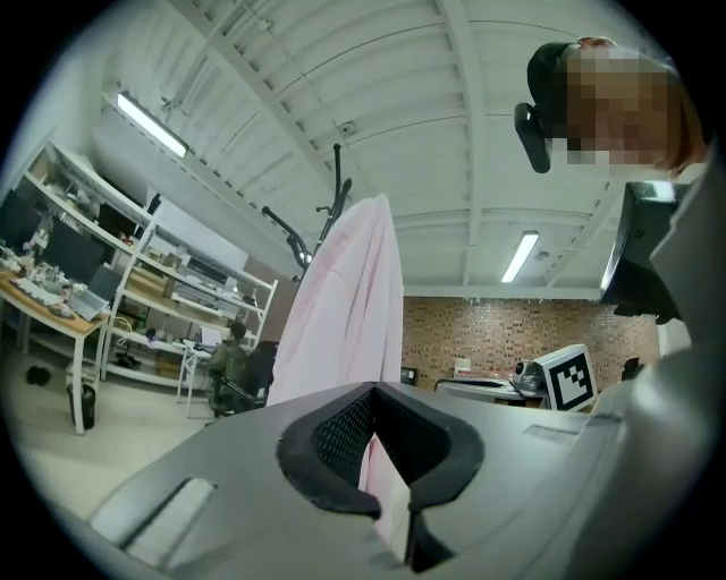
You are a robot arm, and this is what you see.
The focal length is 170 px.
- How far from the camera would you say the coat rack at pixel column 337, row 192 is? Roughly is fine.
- 0.5 metres
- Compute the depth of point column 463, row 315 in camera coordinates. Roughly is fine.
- 2.9 metres
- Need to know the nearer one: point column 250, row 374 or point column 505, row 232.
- Point column 250, row 374
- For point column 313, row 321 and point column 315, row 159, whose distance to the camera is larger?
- Point column 315, row 159
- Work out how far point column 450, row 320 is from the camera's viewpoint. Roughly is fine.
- 3.0 metres
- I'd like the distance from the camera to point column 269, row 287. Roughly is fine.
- 2.6 metres
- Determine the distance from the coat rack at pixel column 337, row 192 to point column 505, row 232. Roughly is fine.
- 2.4 metres
